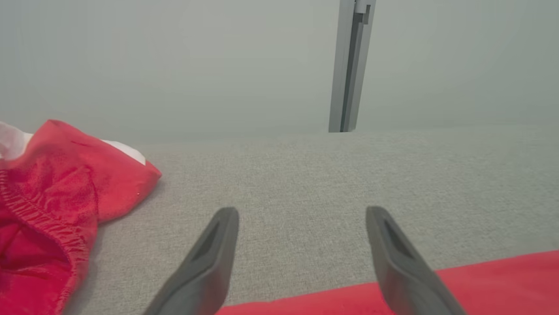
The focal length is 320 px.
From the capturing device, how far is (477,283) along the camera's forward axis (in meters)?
0.185

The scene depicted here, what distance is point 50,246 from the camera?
0.203 metres

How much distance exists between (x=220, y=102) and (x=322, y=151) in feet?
1.224

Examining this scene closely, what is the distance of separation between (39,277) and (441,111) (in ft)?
2.639

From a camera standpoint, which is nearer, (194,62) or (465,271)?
(465,271)

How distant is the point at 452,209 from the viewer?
26.0cm

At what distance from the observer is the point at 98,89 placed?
0.640m

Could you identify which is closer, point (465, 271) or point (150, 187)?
point (465, 271)

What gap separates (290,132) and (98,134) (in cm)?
39.5

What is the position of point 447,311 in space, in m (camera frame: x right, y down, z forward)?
(0.035, 0.032, 0.062)

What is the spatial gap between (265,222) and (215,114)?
480 mm

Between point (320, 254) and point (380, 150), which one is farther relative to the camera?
point (380, 150)

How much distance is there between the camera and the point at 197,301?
0.233 feet

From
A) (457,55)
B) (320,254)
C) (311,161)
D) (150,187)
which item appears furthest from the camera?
(457,55)

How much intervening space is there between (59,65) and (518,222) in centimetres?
72.7

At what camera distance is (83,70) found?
24.39 inches

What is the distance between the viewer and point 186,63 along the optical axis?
0.636 metres

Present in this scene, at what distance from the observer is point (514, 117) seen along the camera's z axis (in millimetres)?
793

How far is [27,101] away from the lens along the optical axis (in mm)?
632

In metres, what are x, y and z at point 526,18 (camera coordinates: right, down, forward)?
(0.545, -0.309, 0.665)

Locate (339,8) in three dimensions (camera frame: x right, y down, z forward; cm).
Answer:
(11.5, -28.5, 61.9)

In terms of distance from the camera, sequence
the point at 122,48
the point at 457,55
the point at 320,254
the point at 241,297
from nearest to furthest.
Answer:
the point at 241,297, the point at 320,254, the point at 122,48, the point at 457,55

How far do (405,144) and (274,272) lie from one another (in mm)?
251
